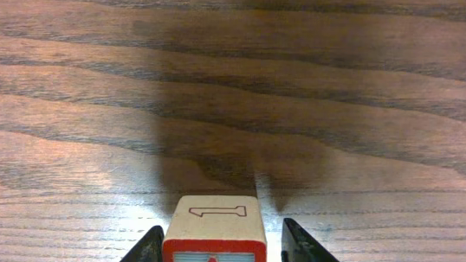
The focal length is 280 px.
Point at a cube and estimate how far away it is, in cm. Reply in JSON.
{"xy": [214, 242], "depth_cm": 7.9}
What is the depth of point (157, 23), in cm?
9.3
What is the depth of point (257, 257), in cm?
7.9
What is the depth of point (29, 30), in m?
0.10
